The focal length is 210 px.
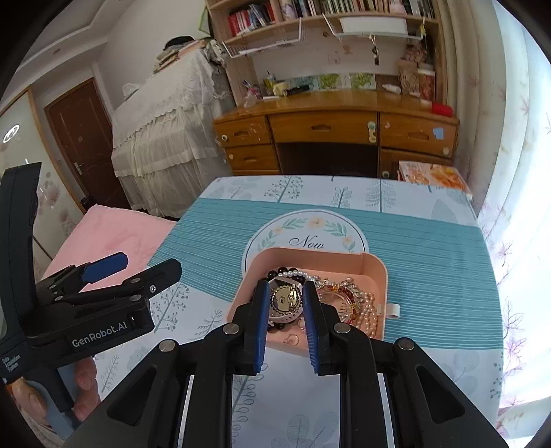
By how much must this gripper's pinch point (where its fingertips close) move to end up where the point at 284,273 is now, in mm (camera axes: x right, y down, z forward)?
(-1, 16, 164)

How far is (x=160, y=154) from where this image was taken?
1.200 meters

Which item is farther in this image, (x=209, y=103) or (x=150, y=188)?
(x=150, y=188)

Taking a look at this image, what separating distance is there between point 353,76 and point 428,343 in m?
1.404

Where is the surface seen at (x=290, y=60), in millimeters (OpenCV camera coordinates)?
(40, -1154, 1035)

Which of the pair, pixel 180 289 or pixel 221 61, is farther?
pixel 221 61

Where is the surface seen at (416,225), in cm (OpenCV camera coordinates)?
(23.3, -1.8, 31.9)

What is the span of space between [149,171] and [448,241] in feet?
5.885

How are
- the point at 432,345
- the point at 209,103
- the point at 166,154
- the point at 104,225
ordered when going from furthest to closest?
the point at 166,154, the point at 209,103, the point at 104,225, the point at 432,345

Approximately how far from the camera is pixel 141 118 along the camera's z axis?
1.196 meters

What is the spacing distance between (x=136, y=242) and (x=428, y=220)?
94.7cm

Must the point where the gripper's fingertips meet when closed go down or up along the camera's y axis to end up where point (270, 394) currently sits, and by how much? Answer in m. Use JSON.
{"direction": "down", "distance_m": 0.149}

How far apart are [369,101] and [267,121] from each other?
1.596ft

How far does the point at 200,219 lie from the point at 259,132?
2.264ft

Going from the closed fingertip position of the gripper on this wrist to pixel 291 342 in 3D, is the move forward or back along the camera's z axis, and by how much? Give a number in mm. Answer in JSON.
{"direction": "forward", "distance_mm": 108}

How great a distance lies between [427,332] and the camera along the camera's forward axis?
0.655 feet

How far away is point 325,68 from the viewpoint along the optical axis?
1009 millimetres

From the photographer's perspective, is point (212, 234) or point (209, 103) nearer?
point (212, 234)

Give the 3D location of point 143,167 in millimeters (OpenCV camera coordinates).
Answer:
(-1137, -553, 1362)

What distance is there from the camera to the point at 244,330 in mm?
74

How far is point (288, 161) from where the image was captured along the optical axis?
1040 mm

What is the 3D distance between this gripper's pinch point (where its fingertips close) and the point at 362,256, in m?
0.159

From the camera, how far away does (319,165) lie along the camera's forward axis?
98.7 cm

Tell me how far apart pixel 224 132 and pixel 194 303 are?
1.001 m

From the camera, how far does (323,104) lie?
767mm

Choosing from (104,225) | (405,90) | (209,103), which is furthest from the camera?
(209,103)

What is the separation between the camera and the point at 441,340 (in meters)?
0.185
